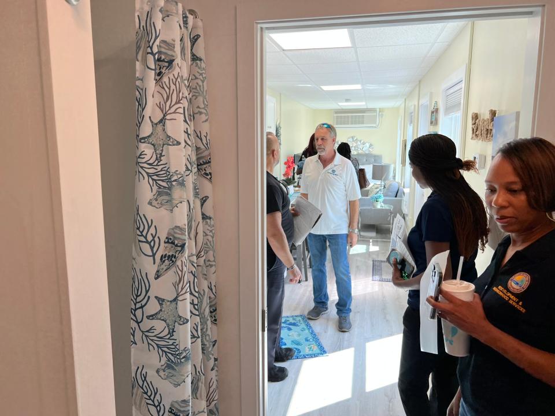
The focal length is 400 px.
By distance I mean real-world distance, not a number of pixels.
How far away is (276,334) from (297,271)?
0.42m

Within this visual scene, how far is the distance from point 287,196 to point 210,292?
1192 mm

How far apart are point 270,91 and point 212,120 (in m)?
6.31

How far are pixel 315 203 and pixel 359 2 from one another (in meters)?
2.31

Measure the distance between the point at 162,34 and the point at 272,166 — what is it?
4.49ft

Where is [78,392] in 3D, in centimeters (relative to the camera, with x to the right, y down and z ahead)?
(-26, 24, 52)

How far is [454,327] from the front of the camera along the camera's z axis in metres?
1.07

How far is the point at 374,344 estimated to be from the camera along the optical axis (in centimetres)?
310

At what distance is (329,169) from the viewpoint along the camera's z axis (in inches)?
133

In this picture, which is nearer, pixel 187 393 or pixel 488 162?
pixel 187 393

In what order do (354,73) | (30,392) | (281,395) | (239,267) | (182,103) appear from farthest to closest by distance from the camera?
(354,73)
(281,395)
(239,267)
(182,103)
(30,392)

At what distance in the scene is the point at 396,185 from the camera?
708cm

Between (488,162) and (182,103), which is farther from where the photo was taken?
(488,162)

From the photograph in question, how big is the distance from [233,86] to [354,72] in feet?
14.7

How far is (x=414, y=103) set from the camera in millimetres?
7145

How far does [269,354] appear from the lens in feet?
8.43

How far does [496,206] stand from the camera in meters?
0.97

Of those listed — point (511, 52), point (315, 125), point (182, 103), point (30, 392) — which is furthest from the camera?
point (315, 125)

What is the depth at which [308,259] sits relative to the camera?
5.04 meters

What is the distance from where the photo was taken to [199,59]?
1.25 metres

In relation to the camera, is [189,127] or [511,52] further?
[511,52]

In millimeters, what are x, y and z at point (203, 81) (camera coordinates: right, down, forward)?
(-234, -399, 1257)

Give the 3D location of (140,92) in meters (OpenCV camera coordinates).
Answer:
(-0.36, -0.30, 1.05)
